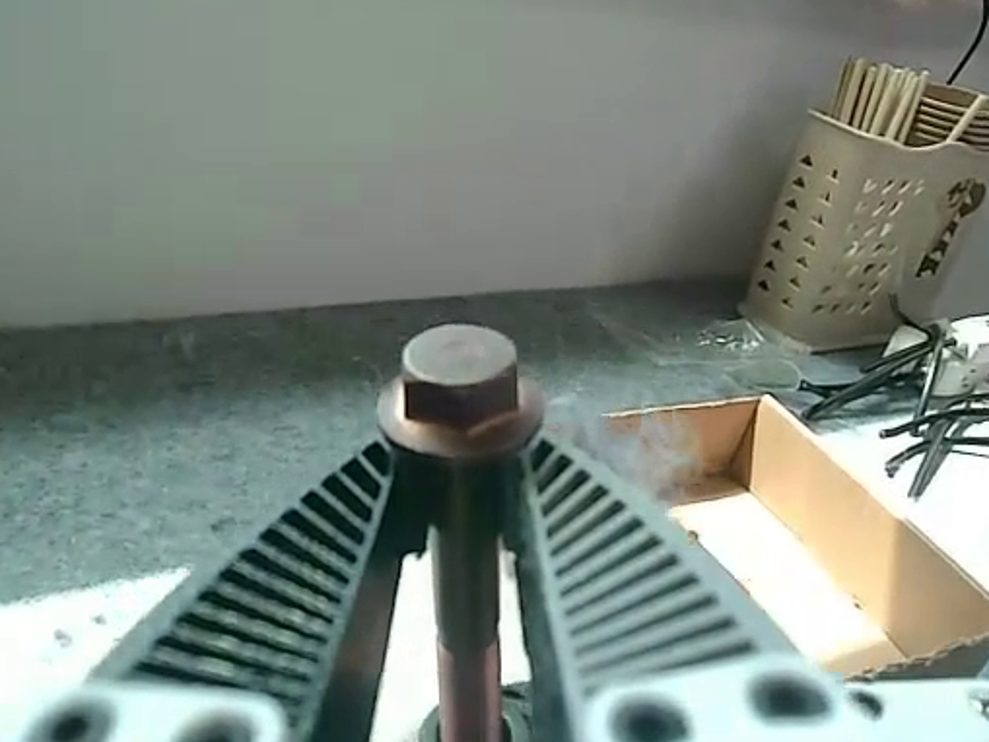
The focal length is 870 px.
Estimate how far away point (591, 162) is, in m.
0.58
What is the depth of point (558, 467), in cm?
10.6
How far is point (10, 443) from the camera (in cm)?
39.1
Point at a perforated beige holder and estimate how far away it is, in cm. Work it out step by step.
Position in the image: (871, 220)
Edges: (827, 348), (904, 147)
Size in pixels = sqrt((904 - 827)**2 + (348 - 147)**2) = 215 px
Actual size ~ 14.5 cm
Distance from the camera = focal length * actual size / size in pixels = 870 * 14.5 / 215 = 58.7 cm
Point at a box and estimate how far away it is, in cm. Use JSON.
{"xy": [867, 599], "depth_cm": 39.1}
